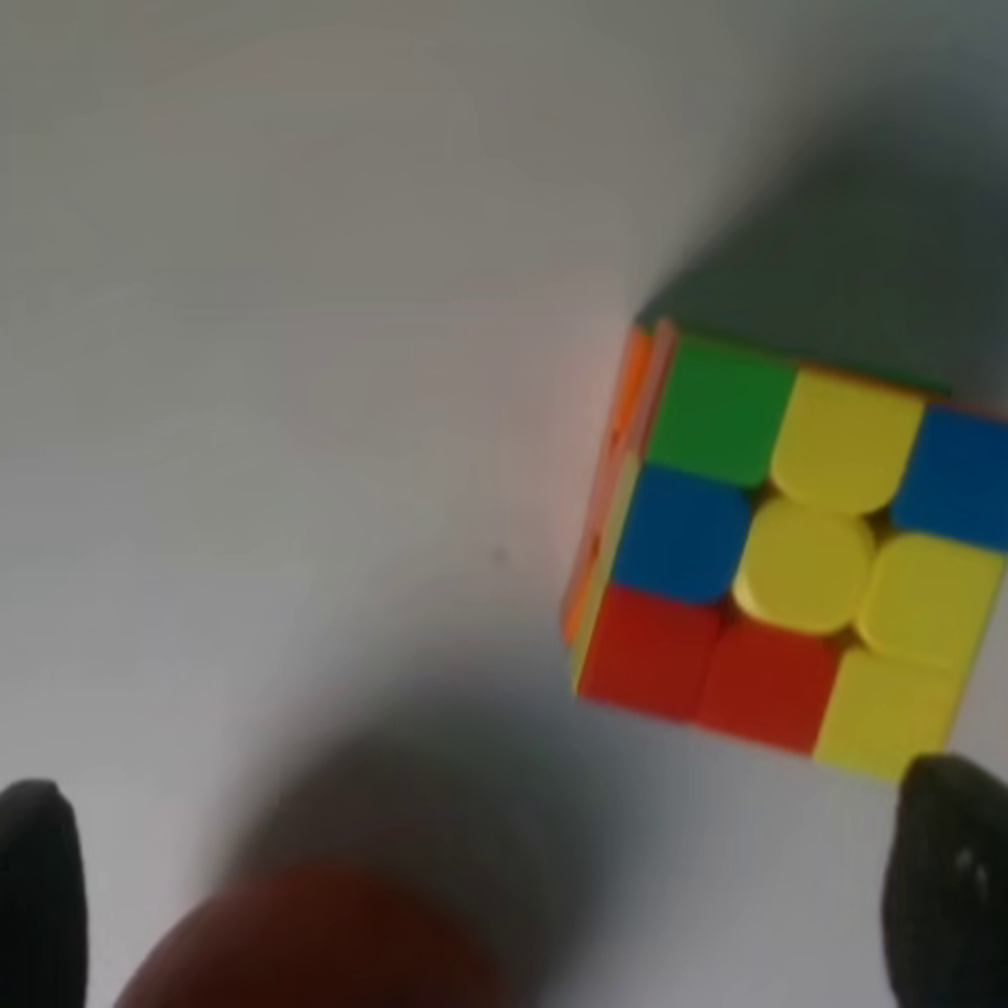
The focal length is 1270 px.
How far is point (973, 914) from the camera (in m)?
0.105
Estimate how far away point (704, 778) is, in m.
0.258
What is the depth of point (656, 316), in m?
0.244
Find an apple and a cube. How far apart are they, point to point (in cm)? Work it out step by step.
Apple: pixel (311, 956), depth ≈ 20.6 cm
Cube: pixel (803, 555), depth ≈ 19.4 cm
Gap in the image plane ≈ 10.0 cm
Depth gap = 20.6 − 19.4 = 1.2 cm
Straight-line distance = √(gap in the image plane² + depth gap²) = √(10.0² + 1.2²) = 10.1 cm
